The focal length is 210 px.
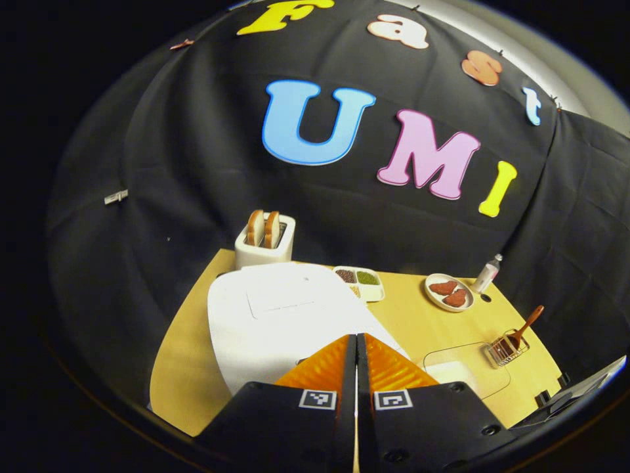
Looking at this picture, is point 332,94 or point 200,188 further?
point 200,188

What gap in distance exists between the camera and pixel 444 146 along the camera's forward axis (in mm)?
548

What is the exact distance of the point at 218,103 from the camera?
1.575 feet

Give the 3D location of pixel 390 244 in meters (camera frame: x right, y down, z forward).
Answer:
(0.277, 0.034, 0.735)

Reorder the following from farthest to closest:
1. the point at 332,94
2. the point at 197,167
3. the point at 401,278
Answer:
1. the point at 401,278
2. the point at 197,167
3. the point at 332,94

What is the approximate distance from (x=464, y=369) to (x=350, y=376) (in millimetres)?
519

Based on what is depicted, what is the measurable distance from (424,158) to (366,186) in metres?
0.229

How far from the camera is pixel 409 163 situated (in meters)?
0.596

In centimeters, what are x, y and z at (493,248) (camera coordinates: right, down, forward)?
(89.2, 6.9, 77.9)

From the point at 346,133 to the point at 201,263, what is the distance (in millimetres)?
755

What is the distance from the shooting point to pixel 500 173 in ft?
1.887

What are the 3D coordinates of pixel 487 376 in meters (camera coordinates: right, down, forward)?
(0.428, 0.431, 0.285)

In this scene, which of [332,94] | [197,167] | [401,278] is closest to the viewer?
[332,94]

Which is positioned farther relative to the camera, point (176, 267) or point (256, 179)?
point (176, 267)

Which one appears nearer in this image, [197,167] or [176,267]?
[197,167]

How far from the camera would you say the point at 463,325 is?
0.476 m

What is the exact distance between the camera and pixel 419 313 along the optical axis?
53.7 cm

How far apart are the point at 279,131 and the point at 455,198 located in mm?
669

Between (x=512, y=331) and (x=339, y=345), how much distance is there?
769mm

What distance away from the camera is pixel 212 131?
1.712ft

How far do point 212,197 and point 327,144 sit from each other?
0.415 meters

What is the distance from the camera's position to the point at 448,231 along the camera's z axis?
0.720 meters

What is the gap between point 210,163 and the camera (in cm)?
57.3
